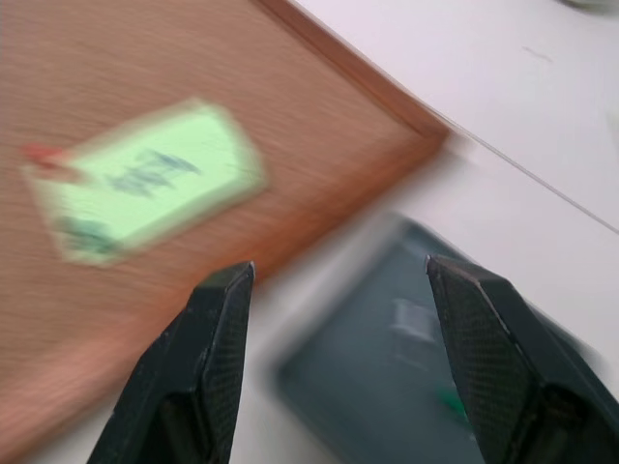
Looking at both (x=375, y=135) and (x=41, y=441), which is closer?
(x=41, y=441)

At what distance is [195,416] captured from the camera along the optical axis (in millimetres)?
61

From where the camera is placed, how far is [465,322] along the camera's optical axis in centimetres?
8.0

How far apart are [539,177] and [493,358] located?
177mm

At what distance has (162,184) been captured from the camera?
158 millimetres

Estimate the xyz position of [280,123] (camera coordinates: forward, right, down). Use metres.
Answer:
(0.189, -0.012, -0.055)

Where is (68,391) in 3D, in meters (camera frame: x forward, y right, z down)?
(0.115, -0.072, 0.048)

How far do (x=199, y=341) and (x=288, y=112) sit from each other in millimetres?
152

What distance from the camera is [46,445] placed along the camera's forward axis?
4.27 inches

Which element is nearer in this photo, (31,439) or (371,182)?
(31,439)

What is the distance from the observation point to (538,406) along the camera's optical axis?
0.059m

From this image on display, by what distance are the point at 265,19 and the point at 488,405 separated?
0.244 metres

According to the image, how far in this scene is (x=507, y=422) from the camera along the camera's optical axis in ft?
0.215

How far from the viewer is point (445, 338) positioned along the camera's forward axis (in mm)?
96

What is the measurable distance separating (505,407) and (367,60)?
22.1 cm

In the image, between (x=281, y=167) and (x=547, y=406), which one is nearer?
(x=547, y=406)

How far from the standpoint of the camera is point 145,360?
0.065m

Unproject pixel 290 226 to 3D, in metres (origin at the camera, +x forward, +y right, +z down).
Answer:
(0.155, -0.006, -0.003)

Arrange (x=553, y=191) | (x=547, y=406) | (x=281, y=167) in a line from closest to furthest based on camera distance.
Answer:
(x=547, y=406) → (x=281, y=167) → (x=553, y=191)

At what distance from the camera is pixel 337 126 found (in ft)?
0.634

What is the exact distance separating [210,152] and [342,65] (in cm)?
10.2

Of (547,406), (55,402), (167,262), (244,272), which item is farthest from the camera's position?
(167,262)

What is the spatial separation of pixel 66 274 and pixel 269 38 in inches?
6.85
